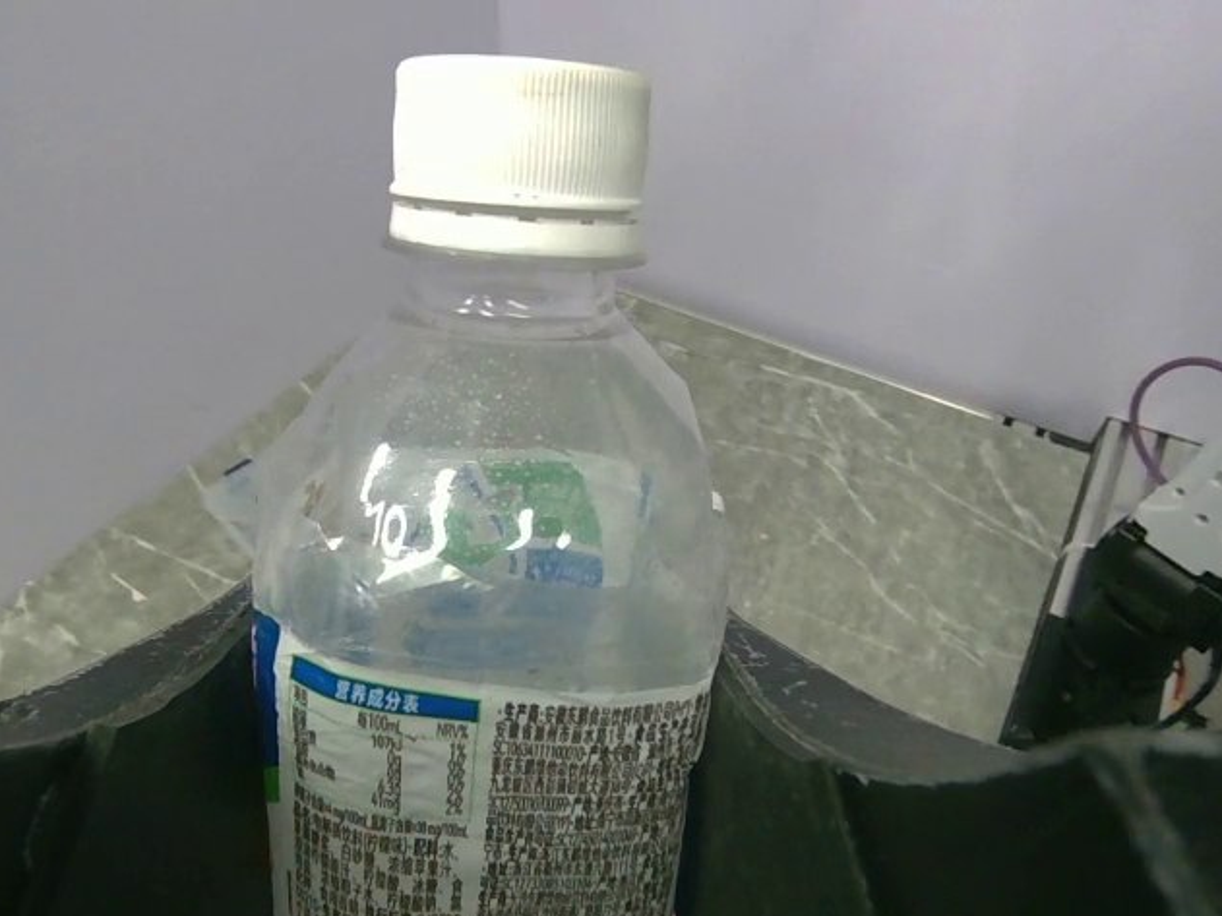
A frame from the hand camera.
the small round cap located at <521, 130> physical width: 1.9 centimeters
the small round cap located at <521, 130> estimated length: 2.8 centimeters
